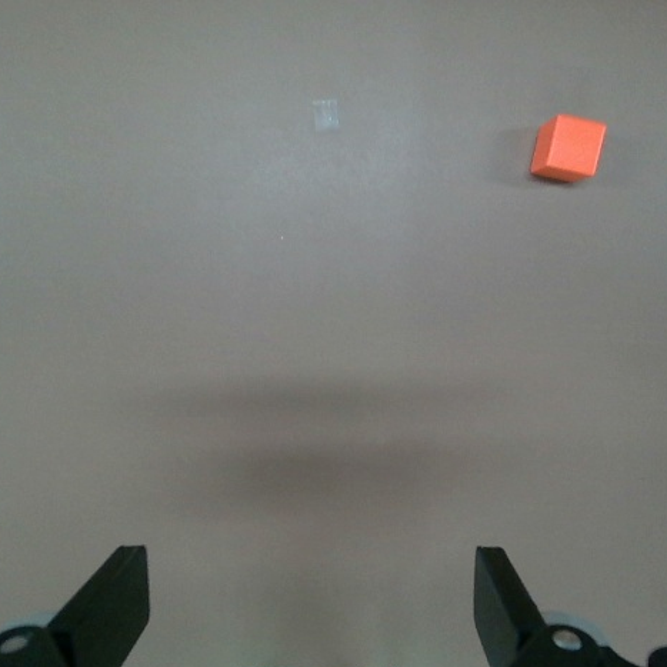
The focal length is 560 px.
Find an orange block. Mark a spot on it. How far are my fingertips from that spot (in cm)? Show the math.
Where the fingertips would meet: pixel (313, 558), depth ≈ 16.4 cm
Orange block: pixel (567, 149), depth ≈ 52.9 cm
Forward = object depth − fingertip depth = 52.9 − 16.4 = 36.5 cm
Right of the fingertips ≈ 22.1 cm
Down from the fingertips ≈ -25.4 cm
Distance = √(forward² + right² + down²) = √(36.5² + 22.1² + (-25.4)²) = 49.7 cm
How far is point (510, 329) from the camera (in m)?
0.599
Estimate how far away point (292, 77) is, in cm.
55.0
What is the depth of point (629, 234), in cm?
58.5
